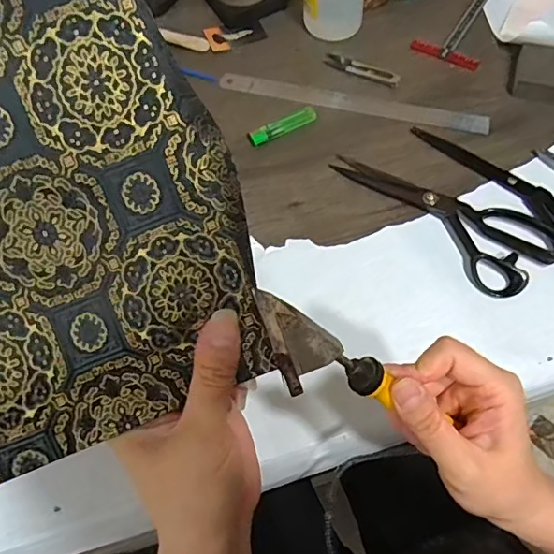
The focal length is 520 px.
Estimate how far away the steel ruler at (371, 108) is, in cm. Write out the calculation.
Endpoints: (217, 81), (490, 127)
True size ≈ 33.3 cm
Apparent size = √((490 - 217)² + (127 - 81)²) = 277 px
Depth = focal length × true size / apparent size = 520 × 33.3 / 277 = 62.5 cm
